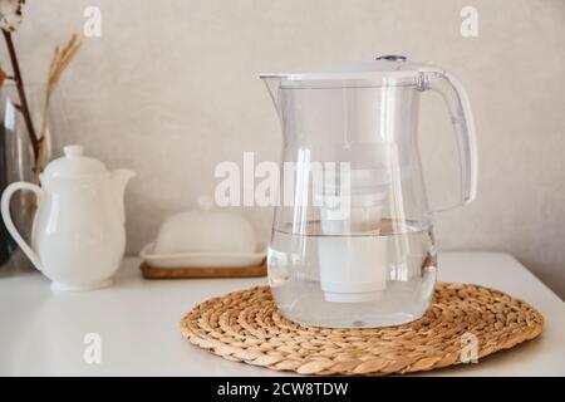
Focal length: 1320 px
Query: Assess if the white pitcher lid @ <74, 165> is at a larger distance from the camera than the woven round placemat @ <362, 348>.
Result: yes
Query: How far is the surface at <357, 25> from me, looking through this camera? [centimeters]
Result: ~182.6 cm
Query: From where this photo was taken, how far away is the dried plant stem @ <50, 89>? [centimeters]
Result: ~176.6 cm
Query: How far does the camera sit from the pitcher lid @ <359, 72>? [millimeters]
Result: ~1366 mm
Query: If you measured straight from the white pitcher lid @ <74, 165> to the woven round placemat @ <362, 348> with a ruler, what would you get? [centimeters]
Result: ~51.5 cm
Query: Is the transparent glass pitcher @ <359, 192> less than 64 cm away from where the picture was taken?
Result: no
